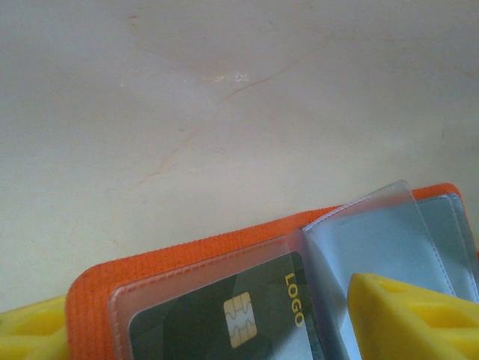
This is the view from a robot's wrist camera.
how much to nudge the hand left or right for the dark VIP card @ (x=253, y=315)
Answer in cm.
right: 0.2
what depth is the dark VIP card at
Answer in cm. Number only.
7.3
